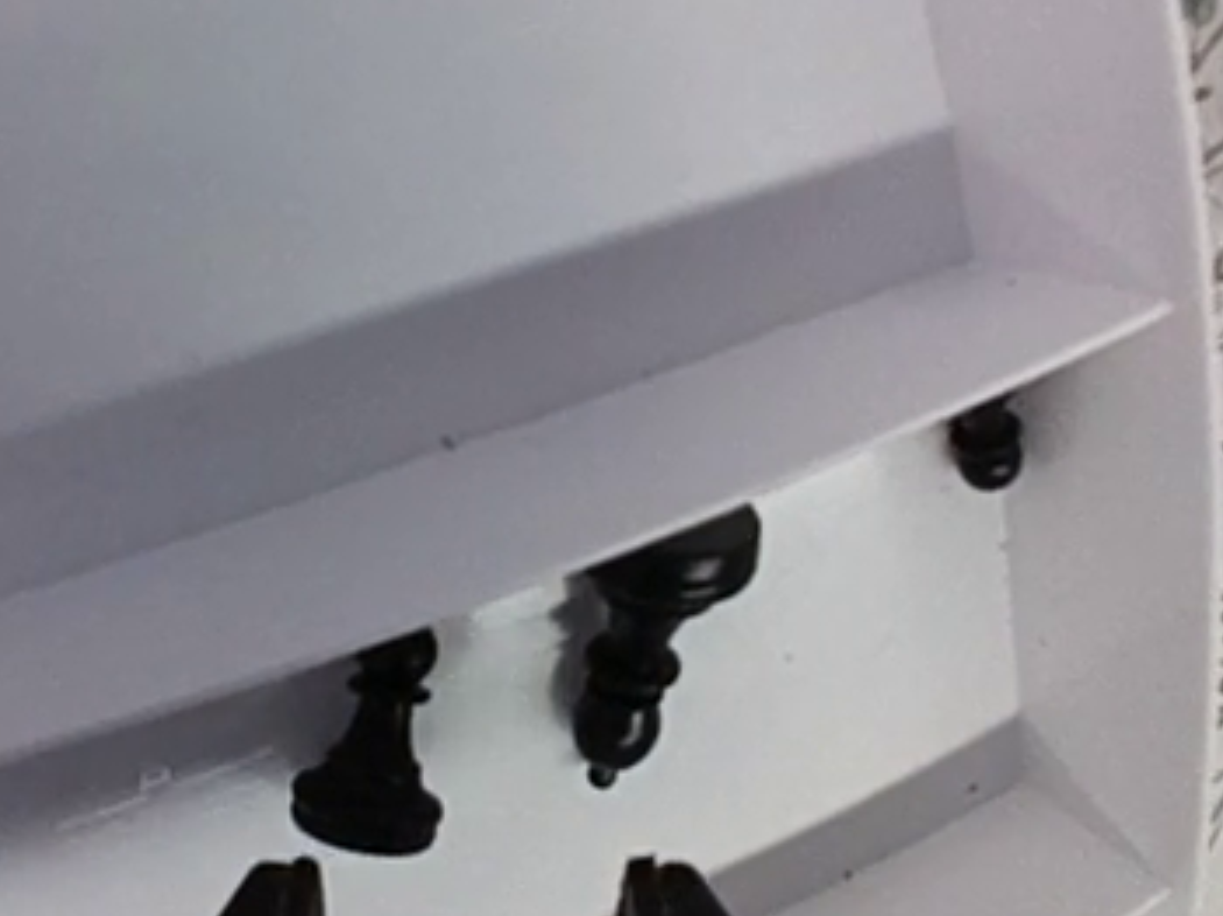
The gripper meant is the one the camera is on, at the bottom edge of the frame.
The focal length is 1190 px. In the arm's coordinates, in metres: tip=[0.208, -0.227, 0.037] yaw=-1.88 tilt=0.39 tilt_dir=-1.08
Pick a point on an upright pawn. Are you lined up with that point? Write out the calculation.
Upright pawn: pixel (372, 756)
Spot straight below the gripper: (421, 794)
Error right in the picture ≈ -0.004 m
Error up in the picture ≈ 0.004 m
Picture right, in the arm's axes = (cos(yaw), sin(yaw)) = (cos(-1.88), sin(-1.88)) = (-0.304, -0.953)
Picture up, in the arm's axes = (-sin(yaw), cos(yaw)) = (0.953, -0.304)
Move = error right × picture right + error up × picture up = -0.004 × (-0.304, -0.953) + 0.004 × (0.953, -0.304) = (0.005, 0.003) m
Goal = tip + move = (0.208, -0.227) + (0.005, 0.003) = (0.213, -0.224) m
Length of the move = √(0.005² + 0.003²) = 0.006 m
Lined up (within 0.02 m)? 0.006 < 0.02, so yes
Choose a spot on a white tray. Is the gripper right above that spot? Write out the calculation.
White tray: pixel (242, 117)
Spot straight below the gripper: (421, 794)
Error right in the picture ≈ -0.014 m
Error up in the picture ≈ 0.067 m
Picture right, in the arm's axes = (cos(yaw), sin(yaw)) = (cos(-1.88), sin(-1.88)) = (-0.304, -0.953)
Picture up, in the arm's axes = (-sin(yaw), cos(yaw)) = (0.953, -0.304)
Move = error right × picture right + error up × picture up = -0.014 × (-0.304, -0.953) + 0.067 × (0.953, -0.304) = (0.068, -0.007) m
Goal = tip + move = (0.208, -0.227) + (0.068, -0.007) = (0.276, -0.234) m
Length of the move = √(0.068² + (-0.007)²) = 0.068 m
Lined up (within 0.02 m)? 0.068 ≥ 0.02, so no
